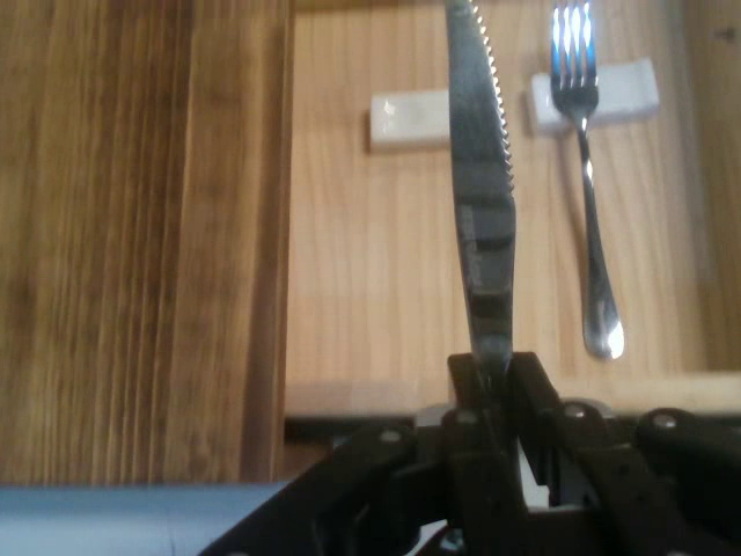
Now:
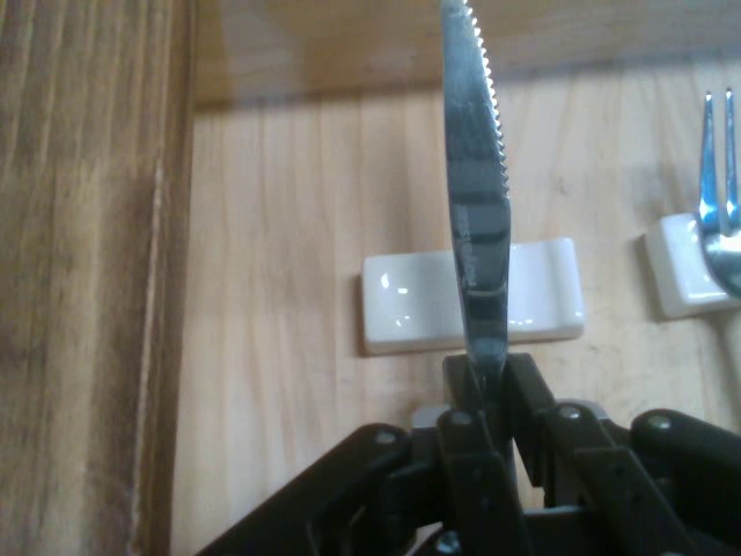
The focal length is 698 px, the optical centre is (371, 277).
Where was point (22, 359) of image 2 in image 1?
[230, 104]
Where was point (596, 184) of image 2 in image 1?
[503, 63]
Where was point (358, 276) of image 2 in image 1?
[368, 109]
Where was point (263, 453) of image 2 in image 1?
[313, 203]
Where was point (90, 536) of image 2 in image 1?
[264, 171]
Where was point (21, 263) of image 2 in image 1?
[226, 64]
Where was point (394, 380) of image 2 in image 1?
[385, 166]
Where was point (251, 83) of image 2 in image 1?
out of view
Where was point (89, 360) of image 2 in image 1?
[259, 105]
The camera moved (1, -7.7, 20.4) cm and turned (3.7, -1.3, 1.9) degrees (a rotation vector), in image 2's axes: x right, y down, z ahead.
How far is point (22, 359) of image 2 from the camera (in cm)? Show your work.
Same point in image 1: (230, 104)
Lens distortion: small
Without the rotation = (230, 104) rotated by (-3.7, 1.3, -1.9) degrees = (243, 156)
Parallax in x = 243 - 22 = 221 px
Pixels from centre = 243 - 371 = -128 px
Depth = (focal length * move right - pixels from centre * move ahead) / parallax = (698 * 1 - (-128) * 20.4) / 221 = (698 - (-2611.2)) / 221 = 3309.2 / 221 = 15.0 cm
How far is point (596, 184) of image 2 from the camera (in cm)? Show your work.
Same point in image 1: (503, 63)
Lens distortion: small
Without the rotation = (503, 63) rotated by (-3.7, 1.3, -1.9) degrees = (511, 106)
Parallax in x = 511 - 596 = -85 px
Pixels from centre = 511 - 371 = 140 px
Depth = (focal length * move right - pixels from centre * move ahead) / parallax = (698 * 1 - 140 * 20.4) / (-85) = (698 - 2856) / (-85) = -2158 / (-85) = 25.4 cm
